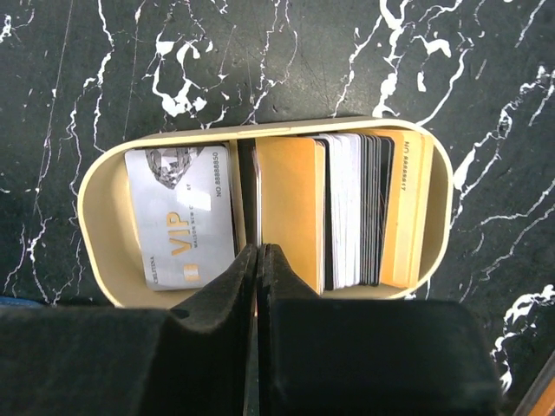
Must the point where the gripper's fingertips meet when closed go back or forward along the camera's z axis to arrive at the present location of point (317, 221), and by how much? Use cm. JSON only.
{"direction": "forward", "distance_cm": 2.5}

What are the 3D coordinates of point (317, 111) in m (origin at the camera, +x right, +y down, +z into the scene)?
(0.023, -0.058, 0.200)

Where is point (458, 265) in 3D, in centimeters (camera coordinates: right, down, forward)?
(12.8, 3.9, 24.1)

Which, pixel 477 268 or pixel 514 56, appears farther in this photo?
pixel 477 268

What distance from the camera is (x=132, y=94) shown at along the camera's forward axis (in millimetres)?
189

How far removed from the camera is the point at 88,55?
181 millimetres

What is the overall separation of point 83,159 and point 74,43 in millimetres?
62

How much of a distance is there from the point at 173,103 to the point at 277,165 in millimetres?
71

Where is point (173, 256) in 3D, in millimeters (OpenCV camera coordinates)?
(-62, 27, 201)

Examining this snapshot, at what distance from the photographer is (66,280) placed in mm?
223

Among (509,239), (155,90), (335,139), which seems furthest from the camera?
(509,239)

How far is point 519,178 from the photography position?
0.223m

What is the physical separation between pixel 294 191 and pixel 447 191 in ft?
0.259

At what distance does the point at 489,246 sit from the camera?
0.238 m

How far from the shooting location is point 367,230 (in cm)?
18.3

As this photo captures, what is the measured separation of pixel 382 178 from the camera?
0.175m

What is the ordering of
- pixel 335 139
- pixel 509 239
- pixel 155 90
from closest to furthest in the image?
pixel 335 139 < pixel 155 90 < pixel 509 239

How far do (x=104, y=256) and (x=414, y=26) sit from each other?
212 millimetres

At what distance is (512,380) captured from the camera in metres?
0.282

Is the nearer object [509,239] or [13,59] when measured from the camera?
[13,59]

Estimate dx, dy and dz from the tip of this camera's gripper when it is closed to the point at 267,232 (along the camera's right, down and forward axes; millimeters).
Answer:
(2, -5, 41)

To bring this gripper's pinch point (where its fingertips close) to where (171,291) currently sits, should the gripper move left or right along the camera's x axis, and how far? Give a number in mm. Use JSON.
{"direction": "left", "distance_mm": 58}

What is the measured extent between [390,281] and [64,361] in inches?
7.26

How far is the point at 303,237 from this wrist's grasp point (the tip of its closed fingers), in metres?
0.037

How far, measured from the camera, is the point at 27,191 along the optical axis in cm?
20.2

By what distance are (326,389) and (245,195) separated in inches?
6.87
